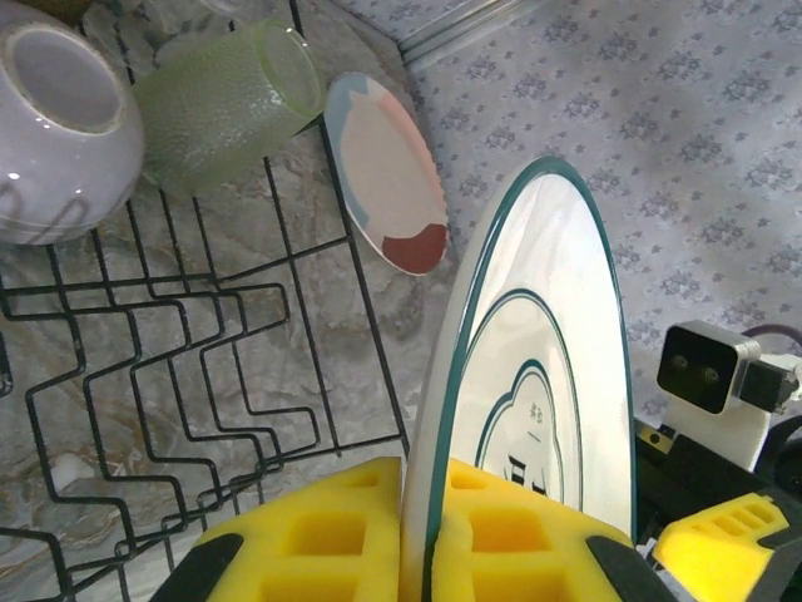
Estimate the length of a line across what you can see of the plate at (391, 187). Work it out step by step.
Actual span ≈ 25.7 cm
Edge pixels: (356, 73), (417, 275)
Span in pixels = √((417 - 356)² + (275 - 73)²) = 211 px
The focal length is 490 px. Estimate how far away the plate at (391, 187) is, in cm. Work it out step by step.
Depth = focal length · actual span / span in pixels = 490 · 25.7 / 211 = 59.7 cm
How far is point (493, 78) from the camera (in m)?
0.78
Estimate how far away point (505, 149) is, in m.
0.78
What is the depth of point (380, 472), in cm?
8.2
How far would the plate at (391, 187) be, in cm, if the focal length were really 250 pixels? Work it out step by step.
Depth = focal length · actual span / span in pixels = 250 · 25.7 / 211 = 30.5 cm
